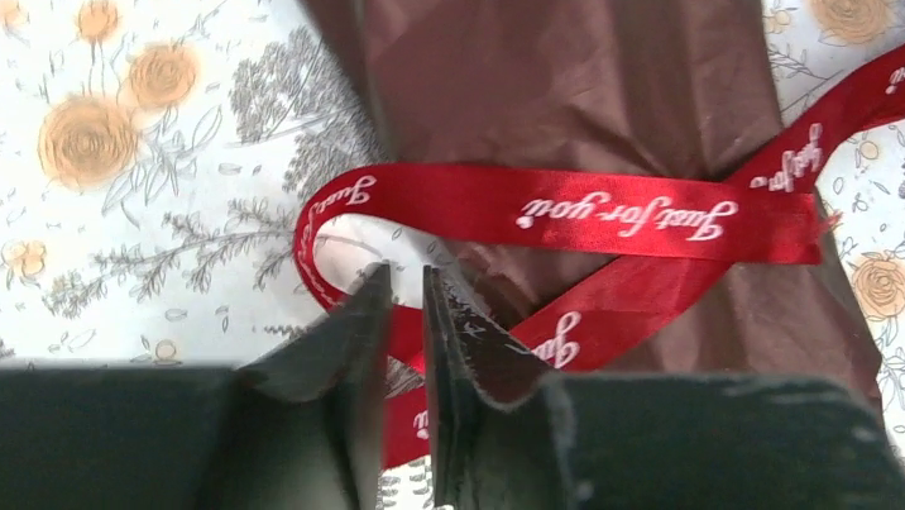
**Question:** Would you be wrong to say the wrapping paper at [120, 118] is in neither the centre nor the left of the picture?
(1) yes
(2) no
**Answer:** (1)

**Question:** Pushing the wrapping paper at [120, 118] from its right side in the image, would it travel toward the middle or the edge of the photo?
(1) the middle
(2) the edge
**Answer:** (2)

